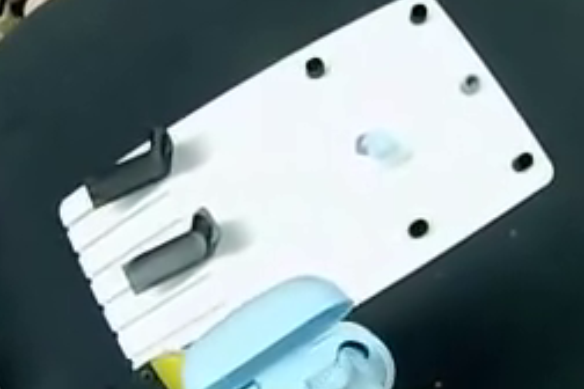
Ignore everything else; how wide is the flat white perforated board near (290, 181) in mm? Tell me briefly. About 160 mm across.
